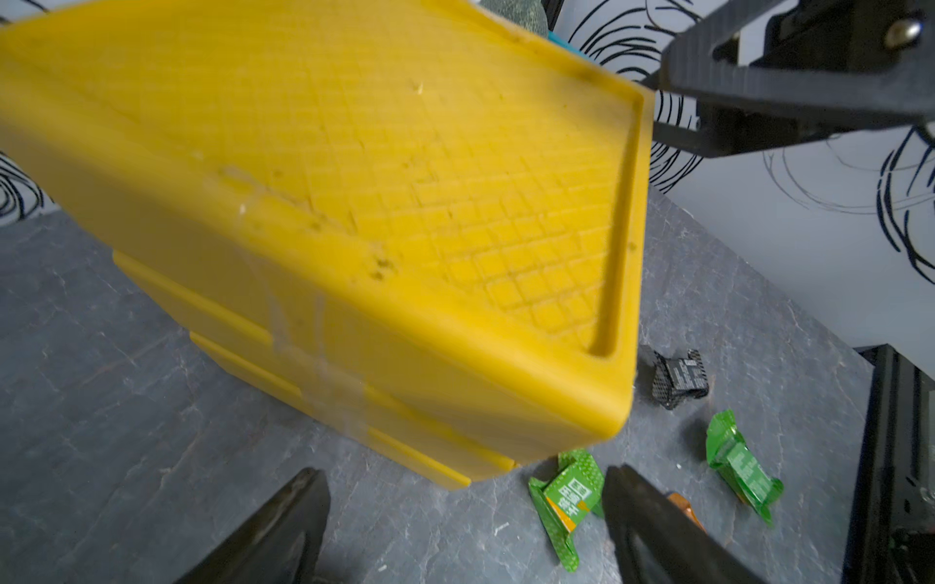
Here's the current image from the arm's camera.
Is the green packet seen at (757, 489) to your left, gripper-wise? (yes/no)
no
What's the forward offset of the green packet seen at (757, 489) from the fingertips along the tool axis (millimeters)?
134 mm
